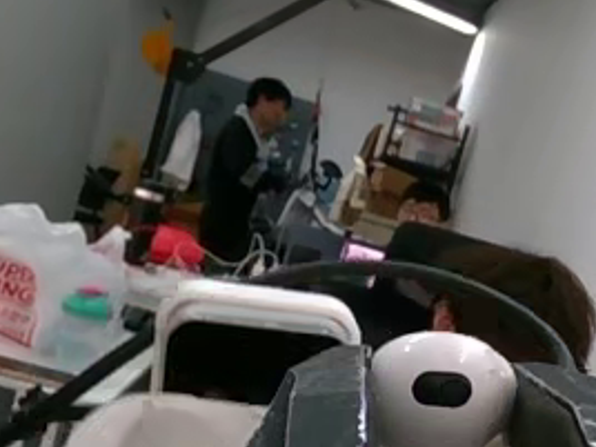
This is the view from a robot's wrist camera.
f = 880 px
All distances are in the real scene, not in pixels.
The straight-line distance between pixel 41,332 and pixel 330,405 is 152 centimetres.
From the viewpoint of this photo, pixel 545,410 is 8 centimetres away.
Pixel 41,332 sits 153 centimetres from the camera.
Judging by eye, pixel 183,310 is 19 centimetres from the camera.
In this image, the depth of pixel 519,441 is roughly 9 centimetres.
